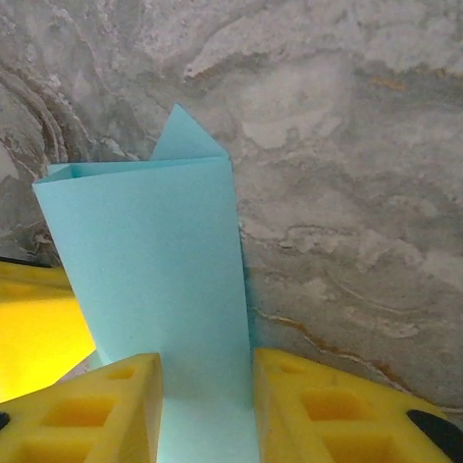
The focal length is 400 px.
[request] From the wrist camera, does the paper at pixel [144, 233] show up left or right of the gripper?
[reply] Left
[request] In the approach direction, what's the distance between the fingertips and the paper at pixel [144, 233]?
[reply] Roughly 1.4 centimetres
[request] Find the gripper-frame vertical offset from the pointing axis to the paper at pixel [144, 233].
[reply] Up 2.9 centimetres
